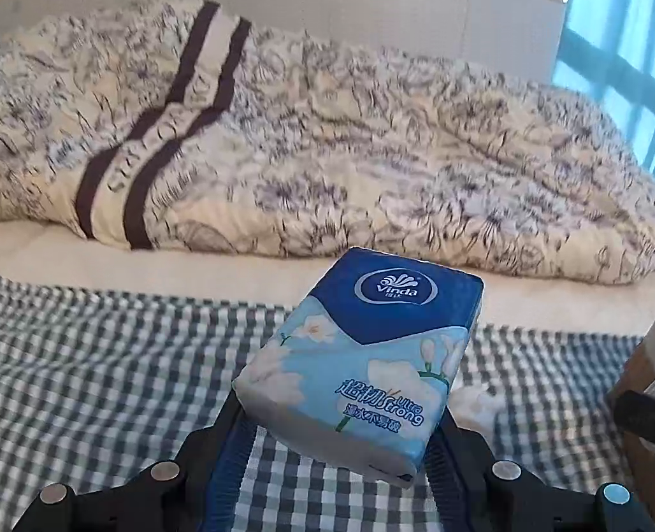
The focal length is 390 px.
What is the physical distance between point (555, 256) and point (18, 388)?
0.646 meters

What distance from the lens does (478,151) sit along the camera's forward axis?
2.147 ft

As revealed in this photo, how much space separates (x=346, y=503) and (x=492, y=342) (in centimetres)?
23.0

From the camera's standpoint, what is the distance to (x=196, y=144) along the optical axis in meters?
0.574

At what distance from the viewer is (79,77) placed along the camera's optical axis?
612 mm

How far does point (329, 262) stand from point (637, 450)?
404mm

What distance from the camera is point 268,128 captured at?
0.689 metres

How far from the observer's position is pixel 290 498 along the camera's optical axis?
0.764ft

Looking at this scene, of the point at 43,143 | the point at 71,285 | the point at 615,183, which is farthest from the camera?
the point at 615,183

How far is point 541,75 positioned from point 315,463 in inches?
52.55

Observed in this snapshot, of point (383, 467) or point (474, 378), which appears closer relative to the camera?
point (383, 467)

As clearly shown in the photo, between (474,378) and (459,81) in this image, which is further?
(459,81)

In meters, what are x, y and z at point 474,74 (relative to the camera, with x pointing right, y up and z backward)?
(0.311, 0.419, -0.733)

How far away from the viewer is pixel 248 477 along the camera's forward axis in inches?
9.62

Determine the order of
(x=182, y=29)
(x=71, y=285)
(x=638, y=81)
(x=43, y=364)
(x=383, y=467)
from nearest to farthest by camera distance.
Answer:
(x=383, y=467) < (x=43, y=364) < (x=71, y=285) < (x=182, y=29) < (x=638, y=81)

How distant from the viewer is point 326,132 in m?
0.680

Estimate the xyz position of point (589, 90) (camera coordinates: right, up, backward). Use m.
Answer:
(0.957, 0.675, -1.112)

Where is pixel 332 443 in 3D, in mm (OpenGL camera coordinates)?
(1, -43, -88)

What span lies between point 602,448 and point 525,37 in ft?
4.027

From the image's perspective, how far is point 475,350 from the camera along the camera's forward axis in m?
0.368

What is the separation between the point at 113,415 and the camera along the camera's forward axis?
266 mm

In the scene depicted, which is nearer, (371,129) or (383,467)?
(383,467)

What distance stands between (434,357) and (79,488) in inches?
10.66
